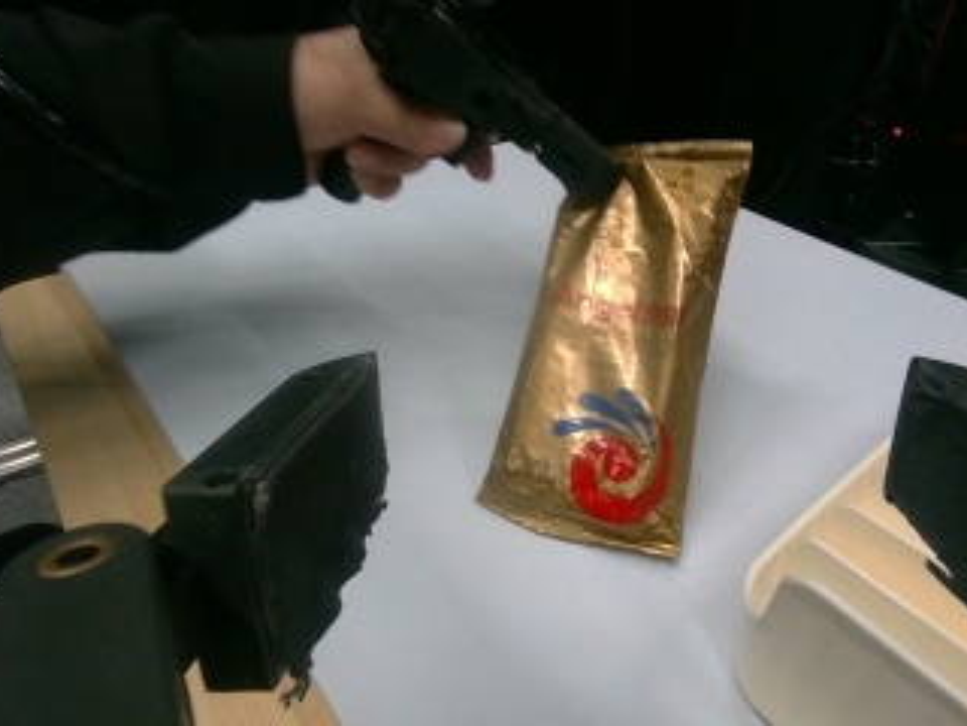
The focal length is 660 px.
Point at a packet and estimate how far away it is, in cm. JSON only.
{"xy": [590, 461], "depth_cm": 29.9}
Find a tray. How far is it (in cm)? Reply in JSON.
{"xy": [871, 651], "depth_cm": 17.2}
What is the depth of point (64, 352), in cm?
41.1
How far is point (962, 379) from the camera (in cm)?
8.5
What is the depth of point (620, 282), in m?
0.31
